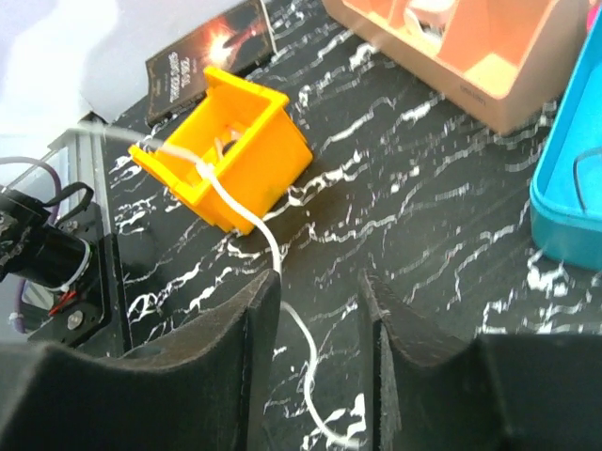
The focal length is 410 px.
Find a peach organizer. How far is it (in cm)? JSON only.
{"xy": [490, 51], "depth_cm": 37.0}
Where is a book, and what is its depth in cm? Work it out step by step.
Location: (229, 44)
Endpoints: (149, 94), (268, 22)
Size in pixels = √((268 - 149)² + (94 - 22)²) = 139 px
Real size ≈ 20.7 cm
Distance = focal length · real size / size in pixels = 410 · 20.7 / 139 = 61.1 cm
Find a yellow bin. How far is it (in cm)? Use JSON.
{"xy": [249, 163], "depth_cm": 34.8}
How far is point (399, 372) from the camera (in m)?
0.060
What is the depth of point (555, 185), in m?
0.282
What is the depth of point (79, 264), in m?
0.441
